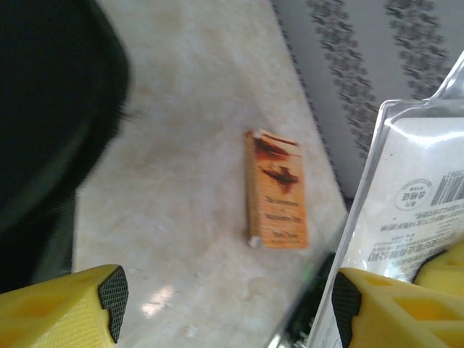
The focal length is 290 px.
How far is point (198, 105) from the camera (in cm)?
37.3
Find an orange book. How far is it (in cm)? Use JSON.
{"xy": [279, 188], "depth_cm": 42.5}
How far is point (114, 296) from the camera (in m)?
0.085
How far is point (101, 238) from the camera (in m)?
0.254
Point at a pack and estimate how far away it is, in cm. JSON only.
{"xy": [413, 210], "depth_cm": 11.0}
